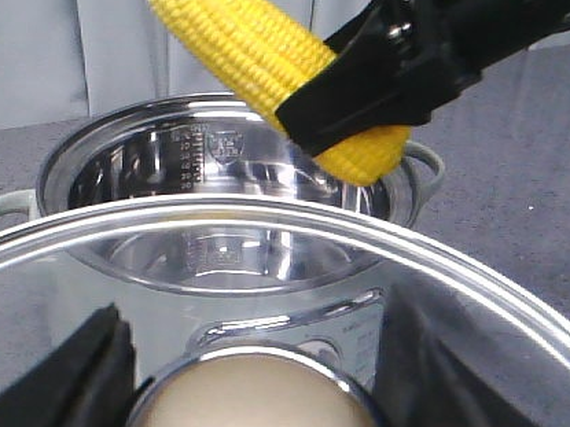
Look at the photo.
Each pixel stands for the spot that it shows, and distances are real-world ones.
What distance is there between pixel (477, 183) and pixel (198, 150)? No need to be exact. 32 cm
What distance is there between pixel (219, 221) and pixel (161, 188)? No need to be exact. 30 cm
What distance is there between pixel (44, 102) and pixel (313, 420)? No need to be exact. 72 cm
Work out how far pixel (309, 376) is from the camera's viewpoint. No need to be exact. 10 cm
